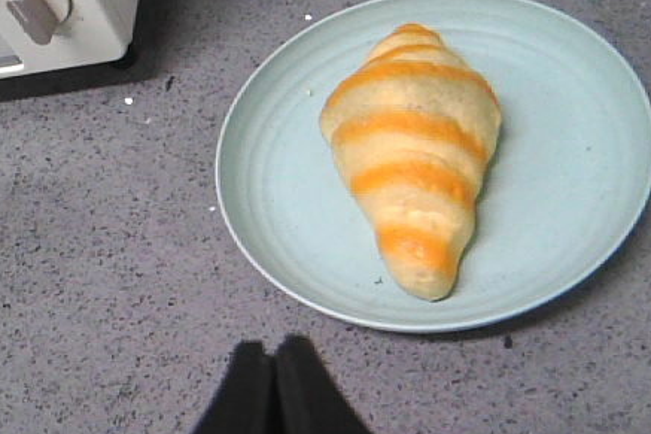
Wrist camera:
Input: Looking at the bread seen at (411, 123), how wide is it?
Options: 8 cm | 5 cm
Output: 8 cm
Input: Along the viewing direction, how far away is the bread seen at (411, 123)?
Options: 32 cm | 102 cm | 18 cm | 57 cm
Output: 32 cm
